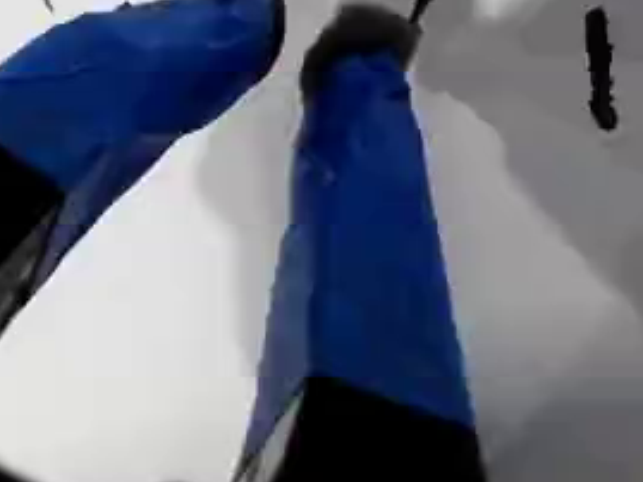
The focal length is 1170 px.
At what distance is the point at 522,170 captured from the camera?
0.15 metres

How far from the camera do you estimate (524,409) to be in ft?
0.54

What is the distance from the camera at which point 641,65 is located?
139 millimetres

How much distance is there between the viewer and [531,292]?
157 mm

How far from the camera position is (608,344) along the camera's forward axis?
0.508 feet

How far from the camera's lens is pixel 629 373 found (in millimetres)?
155

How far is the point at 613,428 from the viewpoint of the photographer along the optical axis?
0.16 meters
